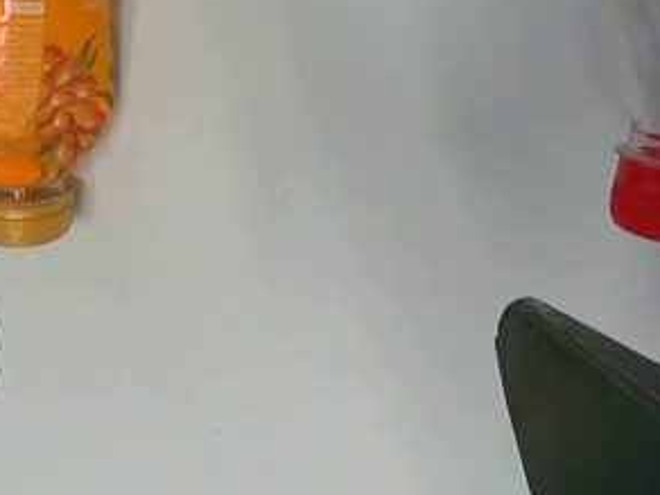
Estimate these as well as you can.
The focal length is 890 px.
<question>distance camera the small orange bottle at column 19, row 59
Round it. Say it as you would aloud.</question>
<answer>Twenty-nine centimetres.</answer>
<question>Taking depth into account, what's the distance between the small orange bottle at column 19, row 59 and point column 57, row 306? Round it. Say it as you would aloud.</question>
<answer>Thirteen centimetres.</answer>
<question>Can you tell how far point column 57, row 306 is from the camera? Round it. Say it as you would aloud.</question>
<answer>Thirty-eight centimetres.</answer>
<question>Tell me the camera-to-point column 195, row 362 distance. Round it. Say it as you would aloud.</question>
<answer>Thirty-five centimetres.</answer>
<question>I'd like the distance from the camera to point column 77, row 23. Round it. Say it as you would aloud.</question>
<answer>Thirty centimetres.</answer>
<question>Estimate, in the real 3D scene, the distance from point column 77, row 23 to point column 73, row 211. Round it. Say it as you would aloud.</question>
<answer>Nine centimetres.</answer>
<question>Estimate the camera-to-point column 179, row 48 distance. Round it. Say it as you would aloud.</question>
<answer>Thirty-two centimetres.</answer>
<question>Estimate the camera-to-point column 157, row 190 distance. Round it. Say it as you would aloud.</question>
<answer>Thirty-four centimetres.</answer>
